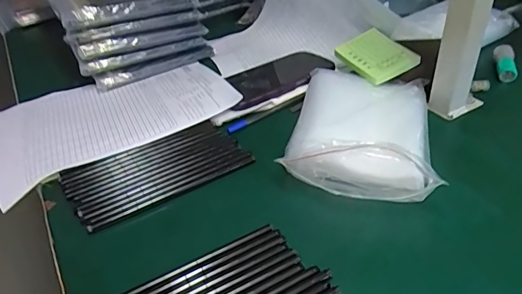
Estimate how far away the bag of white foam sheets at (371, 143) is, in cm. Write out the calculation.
Edge pixels: (274, 160), (431, 161)
Real size ≈ 16.9 cm
Apparent size = √((431 - 274)² + (161 - 160)²) = 157 px
Focal length ≈ 420 px
Depth = focal length × real size / apparent size = 420 × 16.9 / 157 = 45.2 cm
